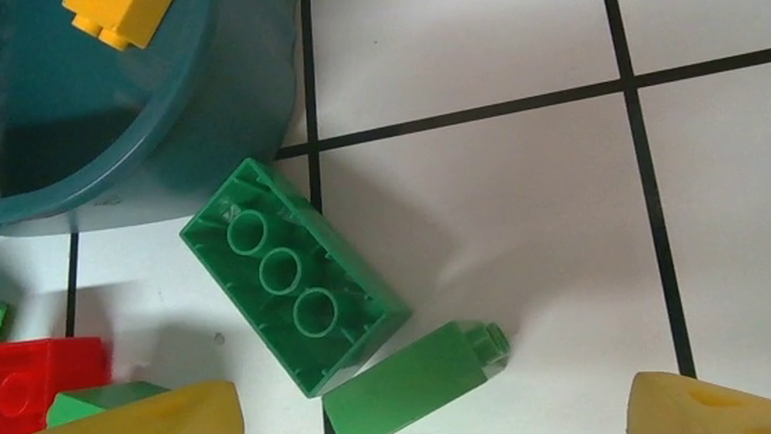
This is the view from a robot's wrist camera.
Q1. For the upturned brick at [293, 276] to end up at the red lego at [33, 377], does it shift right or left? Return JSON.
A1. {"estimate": "left"}

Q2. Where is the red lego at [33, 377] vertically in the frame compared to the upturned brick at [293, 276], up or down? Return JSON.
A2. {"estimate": "down"}

